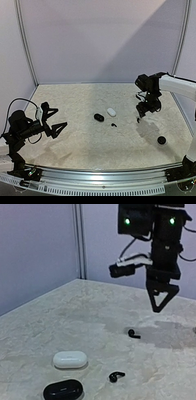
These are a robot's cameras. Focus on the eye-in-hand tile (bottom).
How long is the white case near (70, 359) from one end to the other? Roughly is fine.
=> Probably 7 cm.
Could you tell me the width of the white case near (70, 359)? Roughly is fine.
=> About 4 cm, judging by the image.
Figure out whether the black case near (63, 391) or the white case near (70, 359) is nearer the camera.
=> The closer one is the black case.
